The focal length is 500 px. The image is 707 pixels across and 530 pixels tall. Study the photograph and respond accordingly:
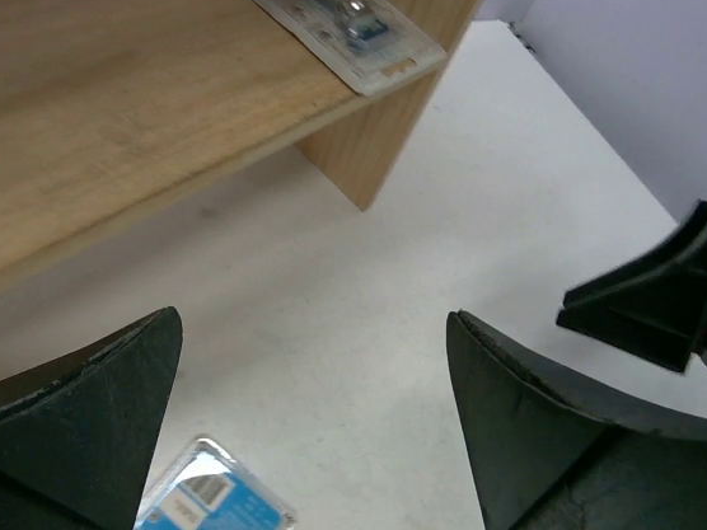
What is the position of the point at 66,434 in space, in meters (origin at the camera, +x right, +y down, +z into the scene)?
(-0.049, 0.029, 0.084)

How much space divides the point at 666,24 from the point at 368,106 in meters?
0.525

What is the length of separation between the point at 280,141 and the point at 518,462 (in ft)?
0.804

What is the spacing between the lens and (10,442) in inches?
2.70

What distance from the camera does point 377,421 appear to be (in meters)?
0.448

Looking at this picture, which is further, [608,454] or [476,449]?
[476,449]

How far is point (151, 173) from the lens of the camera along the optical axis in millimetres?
254

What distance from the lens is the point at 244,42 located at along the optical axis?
0.328m

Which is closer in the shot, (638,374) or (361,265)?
(361,265)

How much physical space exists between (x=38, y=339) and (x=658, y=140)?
0.847m

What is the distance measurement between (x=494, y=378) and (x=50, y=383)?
8.7 centimetres

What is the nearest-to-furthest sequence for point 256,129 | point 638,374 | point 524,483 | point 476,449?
point 524,483, point 476,449, point 256,129, point 638,374

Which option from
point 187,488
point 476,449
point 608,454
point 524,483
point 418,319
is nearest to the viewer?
point 608,454

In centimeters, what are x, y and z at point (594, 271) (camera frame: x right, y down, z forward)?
(29.8, 0.8, 63.1)

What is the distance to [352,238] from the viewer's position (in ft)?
1.787

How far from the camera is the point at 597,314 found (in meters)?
0.345

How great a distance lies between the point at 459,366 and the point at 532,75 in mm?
810

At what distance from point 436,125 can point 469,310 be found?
28.1cm

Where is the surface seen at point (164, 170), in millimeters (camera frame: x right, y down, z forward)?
(-99, -49, 257)

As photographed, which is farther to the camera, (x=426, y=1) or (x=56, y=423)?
(x=426, y=1)

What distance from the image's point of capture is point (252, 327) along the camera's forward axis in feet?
1.503

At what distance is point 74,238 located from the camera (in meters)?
0.225

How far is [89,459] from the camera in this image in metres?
0.091
